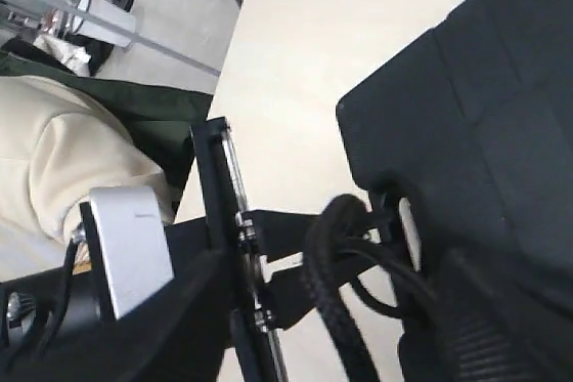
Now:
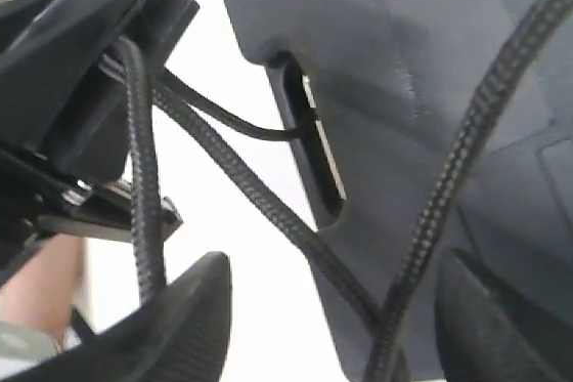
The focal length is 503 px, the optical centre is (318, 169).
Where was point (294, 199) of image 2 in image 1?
hidden
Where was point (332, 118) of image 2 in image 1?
[431, 234]
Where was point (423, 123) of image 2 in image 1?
[511, 242]
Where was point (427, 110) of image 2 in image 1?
[514, 232]
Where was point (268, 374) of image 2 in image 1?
out of view
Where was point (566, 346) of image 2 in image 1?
on the gripper
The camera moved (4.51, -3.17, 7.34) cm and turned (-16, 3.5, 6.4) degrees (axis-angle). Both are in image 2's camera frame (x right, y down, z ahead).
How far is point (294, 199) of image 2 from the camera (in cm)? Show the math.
In image 1: hidden, so can't triangulate
Depth: about 35.6 cm
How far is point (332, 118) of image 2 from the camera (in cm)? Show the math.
In image 1: (431, 234)
Lens distortion: small
Corrected for the turn = (431, 234) rotated by (16, -3.5, -6.4) degrees = (398, 82)
Disparity in x = 398 - 332 = 66 px
Pixels from centre = 398 - 318 = 80 px
Depth = (focal length * move right - pixels from centre * move ahead) / disparity = (503 * 4.51 - 80 * 7.34) / 66 = (2268.53 - 587.2) / 66 = 1681.33 / 66 = 25.5 cm
